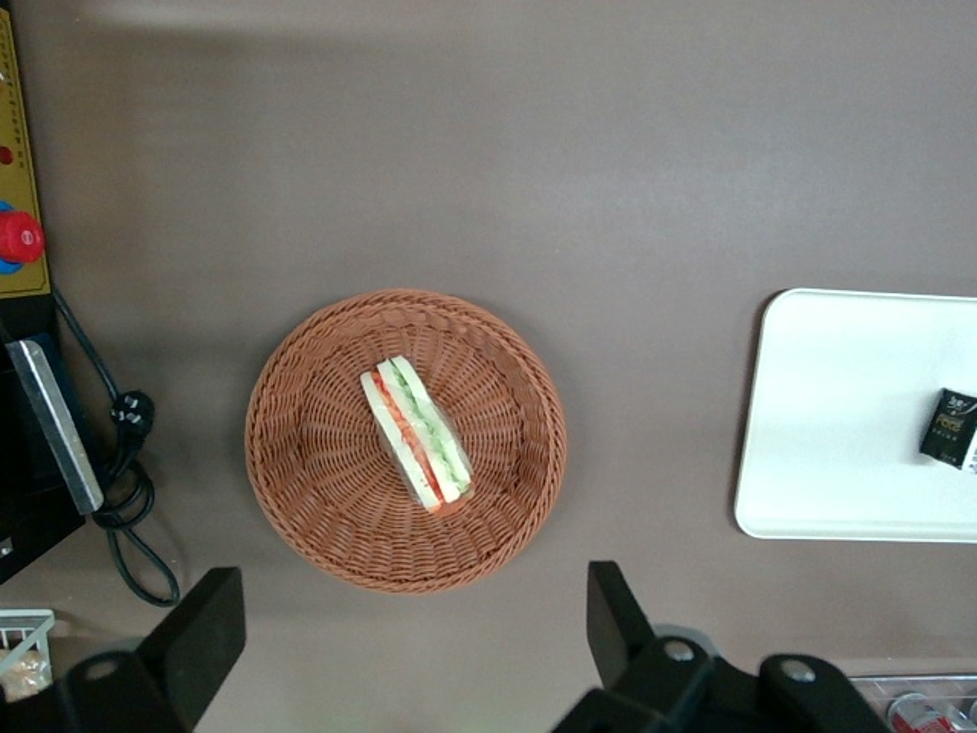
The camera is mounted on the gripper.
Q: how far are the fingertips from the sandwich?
13.7 in.

